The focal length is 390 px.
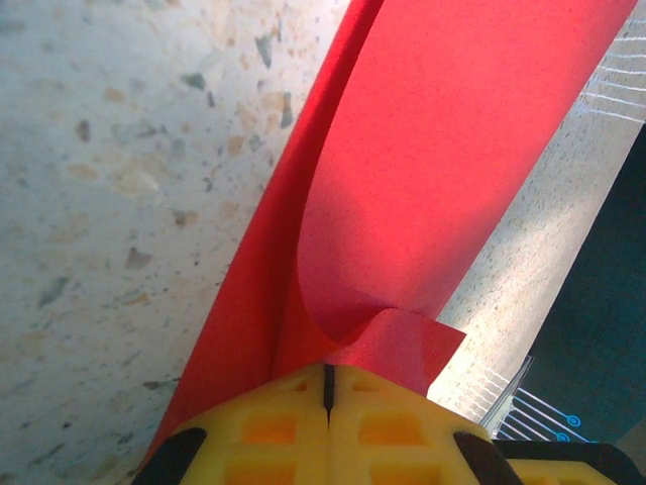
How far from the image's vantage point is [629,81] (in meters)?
0.248

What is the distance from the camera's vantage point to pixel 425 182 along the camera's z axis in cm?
9.0

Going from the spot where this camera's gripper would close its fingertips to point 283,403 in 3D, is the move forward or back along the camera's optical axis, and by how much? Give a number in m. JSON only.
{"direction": "back", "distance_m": 0.022}

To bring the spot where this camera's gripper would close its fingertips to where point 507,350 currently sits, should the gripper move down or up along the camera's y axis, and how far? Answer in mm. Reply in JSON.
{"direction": "down", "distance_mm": 63}

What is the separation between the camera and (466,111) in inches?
3.53

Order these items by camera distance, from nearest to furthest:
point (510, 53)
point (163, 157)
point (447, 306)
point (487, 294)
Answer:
point (163, 157) → point (510, 53) → point (447, 306) → point (487, 294)

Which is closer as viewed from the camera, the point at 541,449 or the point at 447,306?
the point at 541,449

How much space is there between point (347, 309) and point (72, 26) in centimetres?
7.1

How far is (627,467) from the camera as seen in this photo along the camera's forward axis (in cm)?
10.1

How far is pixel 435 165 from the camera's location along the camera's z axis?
0.090m

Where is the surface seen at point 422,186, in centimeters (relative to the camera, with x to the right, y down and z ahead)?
(2.3, -1.3, 9.0)

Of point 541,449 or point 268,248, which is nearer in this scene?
point 268,248

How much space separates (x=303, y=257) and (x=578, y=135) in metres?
0.200

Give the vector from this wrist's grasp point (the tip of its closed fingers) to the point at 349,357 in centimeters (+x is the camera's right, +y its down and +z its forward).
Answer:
(0.5, -0.6, 0.4)

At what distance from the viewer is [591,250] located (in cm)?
53.3

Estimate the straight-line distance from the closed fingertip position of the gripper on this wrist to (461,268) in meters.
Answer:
0.070

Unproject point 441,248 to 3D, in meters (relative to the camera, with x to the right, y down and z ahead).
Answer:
(0.035, 0.002, 0.115)

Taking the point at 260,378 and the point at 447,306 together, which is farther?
the point at 447,306

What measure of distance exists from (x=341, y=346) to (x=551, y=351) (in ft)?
2.039

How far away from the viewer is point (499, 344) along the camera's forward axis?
0.300 metres

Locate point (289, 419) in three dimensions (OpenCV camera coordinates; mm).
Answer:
(-6, 31, 68)

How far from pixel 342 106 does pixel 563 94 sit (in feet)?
0.350

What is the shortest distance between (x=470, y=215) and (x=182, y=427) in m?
0.098

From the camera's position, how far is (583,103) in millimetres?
184

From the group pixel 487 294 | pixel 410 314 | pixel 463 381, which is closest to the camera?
pixel 410 314

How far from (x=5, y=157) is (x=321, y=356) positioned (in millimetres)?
63

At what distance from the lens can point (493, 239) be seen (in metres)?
0.162
